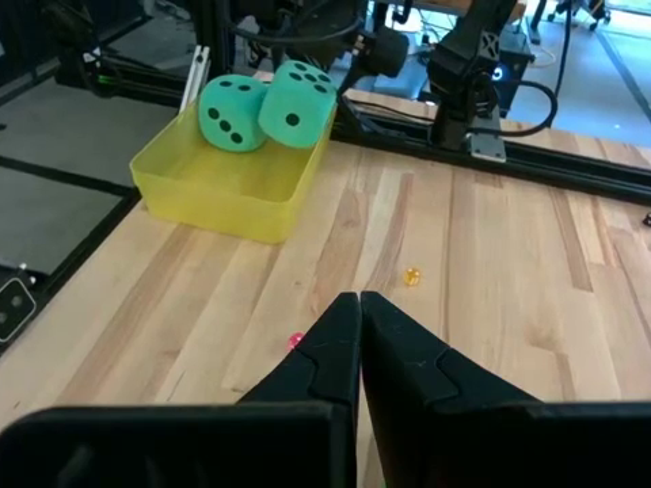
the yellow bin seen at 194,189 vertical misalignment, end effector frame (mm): 55 down
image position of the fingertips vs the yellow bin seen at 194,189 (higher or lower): lower
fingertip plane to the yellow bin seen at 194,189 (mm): 361
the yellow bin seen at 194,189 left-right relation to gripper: left
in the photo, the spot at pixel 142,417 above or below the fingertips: below
